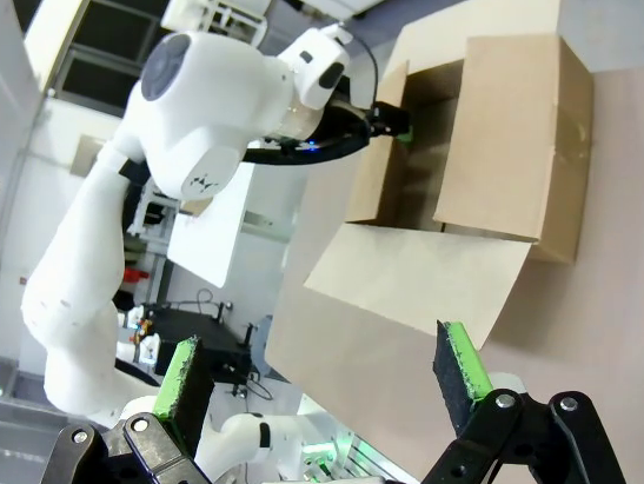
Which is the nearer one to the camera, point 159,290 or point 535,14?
point 535,14

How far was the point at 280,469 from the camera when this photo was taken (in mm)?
875

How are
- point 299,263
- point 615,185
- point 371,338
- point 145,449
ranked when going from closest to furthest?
point 145,449 < point 615,185 < point 371,338 < point 299,263

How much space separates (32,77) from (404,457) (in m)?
4.91

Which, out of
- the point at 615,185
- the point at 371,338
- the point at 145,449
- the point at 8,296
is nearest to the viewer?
the point at 145,449

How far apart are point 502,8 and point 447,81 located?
154mm

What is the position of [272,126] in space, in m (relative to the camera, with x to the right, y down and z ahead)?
(-0.048, -0.113, 0.405)

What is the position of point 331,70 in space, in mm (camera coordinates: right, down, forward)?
(11, -172, 407)

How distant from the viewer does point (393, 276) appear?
55.9 centimetres

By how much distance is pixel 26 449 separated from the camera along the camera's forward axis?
299.2cm

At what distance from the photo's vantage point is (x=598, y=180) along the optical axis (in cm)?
43.6

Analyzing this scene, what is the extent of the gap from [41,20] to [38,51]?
1.313ft

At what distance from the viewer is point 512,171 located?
41.4 centimetres

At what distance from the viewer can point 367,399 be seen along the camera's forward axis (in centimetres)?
68.7

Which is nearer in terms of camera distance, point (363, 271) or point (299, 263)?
point (363, 271)

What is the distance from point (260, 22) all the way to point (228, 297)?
2872 millimetres

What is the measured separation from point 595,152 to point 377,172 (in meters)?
0.31

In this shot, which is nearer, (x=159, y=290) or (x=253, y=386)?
(x=253, y=386)

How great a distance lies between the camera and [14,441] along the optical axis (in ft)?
9.79

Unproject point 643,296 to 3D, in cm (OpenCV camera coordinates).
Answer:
(34.2, 5.7, 36.2)

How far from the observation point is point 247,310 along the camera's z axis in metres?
3.09

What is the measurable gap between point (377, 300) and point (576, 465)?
48.1cm

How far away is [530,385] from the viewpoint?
1.492ft
